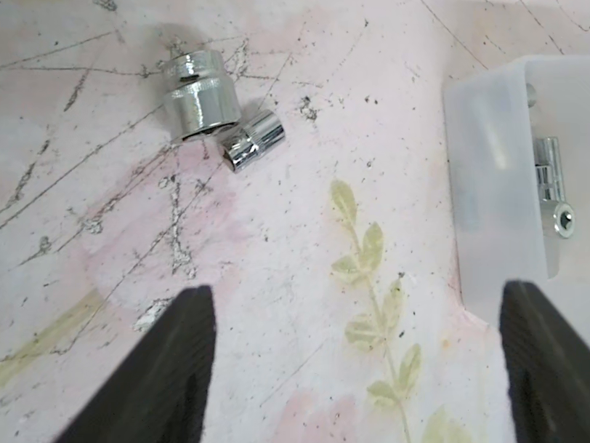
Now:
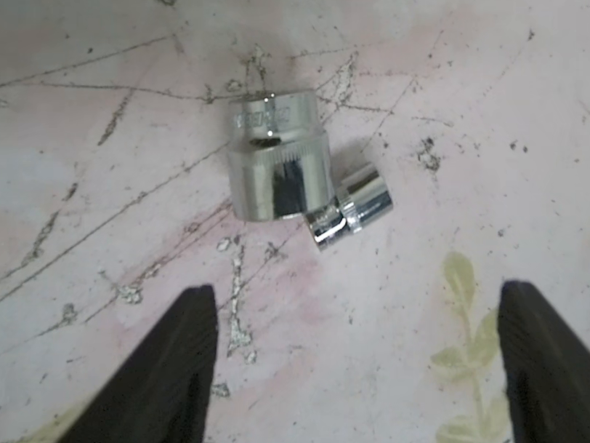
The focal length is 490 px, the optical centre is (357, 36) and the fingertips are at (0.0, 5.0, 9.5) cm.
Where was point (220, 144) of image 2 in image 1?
[155, 107]
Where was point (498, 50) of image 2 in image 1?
[345, 34]
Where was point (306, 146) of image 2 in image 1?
[218, 80]
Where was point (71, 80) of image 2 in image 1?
[43, 64]
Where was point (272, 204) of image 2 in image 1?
[198, 122]
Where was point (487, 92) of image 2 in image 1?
[342, 62]
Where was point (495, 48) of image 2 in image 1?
[343, 32]
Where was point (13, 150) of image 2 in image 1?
[0, 117]
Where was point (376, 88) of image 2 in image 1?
[264, 62]
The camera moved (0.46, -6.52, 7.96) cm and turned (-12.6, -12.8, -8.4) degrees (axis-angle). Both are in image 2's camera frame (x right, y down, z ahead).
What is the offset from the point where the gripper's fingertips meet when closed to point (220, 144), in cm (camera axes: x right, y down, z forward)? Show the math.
Same point in image 1: (155, 107)
Lens distortion: small
Without the rotation = (155, 107) rotated by (12.6, 12.8, 8.4) degrees = (274, -23)
Shift in y = -23 - 144 = -167 px
Pixels from centre = -23 - 36 = -59 px
Depth = (focal length · move down - pixels from centre · move ahead) / shift = (490 · (-6.52) - (-59) · 7.96) / (-167) = (-3194.8 - (-469.64)) / (-167) = -2725.16 / (-167) = 16.3 cm
Right of the camera ≈ -4.5 cm
Down from the camera ≈ 3.4 cm
From the fingertips = (right, down, depth) - fingertips = (-4.5, 3.4, 16.3) - (0.0, 5.0, 9.5) = (-4.5, -1.6, 6.8) cm
Would the fingertips close on that exact spot? no
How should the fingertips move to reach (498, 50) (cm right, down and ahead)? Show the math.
Same point in image 1: (345, 34)
Lens distortion: small
Without the rotation = (345, 34) rotated by (12.6, 12.8, 8.4) degrees = (466, -70)
Shift in y = -70 - 50 = -120 px
Pixels from centre = -70 - 36 = -106 px
Depth = (focal length · move down - pixels from centre · move ahead) / shift = (490 · (-6.52) - (-106) · 7.96) / (-120) = (-3194.8 - (-843.76)) / (-120) = -2351.04 / (-120) = 19.6 cm
Right of the camera = (x - centre x) · depth / focal length = (498 - 357) · 19.6 / 490 = 5.6 cm
Down from the camera = (y - centre y) · depth / focal length = (50 - 36) · 19.6 / 490 = 0.6 cm
From the fingertips = (right, down, depth) - fingertips = (5.6, 0.6, 19.6) - (0.0, 5.0, 9.5) = (5.6, -4.4, 10.1) cm
Would the fingertips close on that exact spot? no
